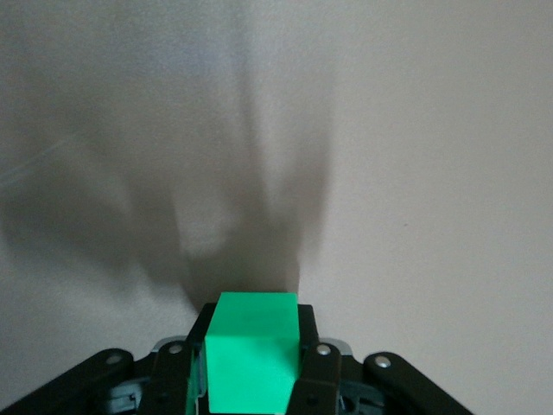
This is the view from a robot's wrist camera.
is the point at (55, 245) nearer to camera compared to the point at (177, 380) -> no
is the point at (93, 32) nearer to camera compared to the point at (152, 235) -> yes
Give me the range from the camera to the point at (127, 106). Roughly is fine. -> 13 centimetres
Between the point at (313, 95) and the point at (55, 245), how far is it? Roughly is fine. -> 13 centimetres
